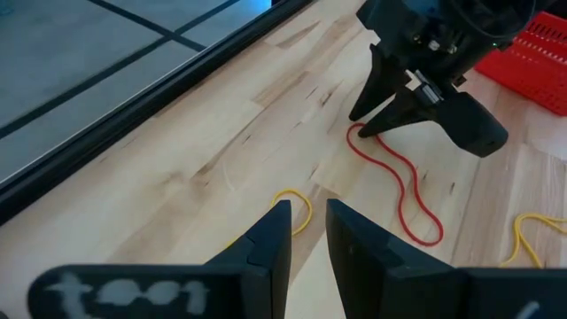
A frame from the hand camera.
- the small red square plastic bin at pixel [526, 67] approach depth from the fingertips (inches): 10.5
- fingers-to-small red square plastic bin vertical offset, gripper frame (inches; use signs: + is down): -1.8
- side offset from the fingertips to the small red square plastic bin (inches; positive means right): 11.1
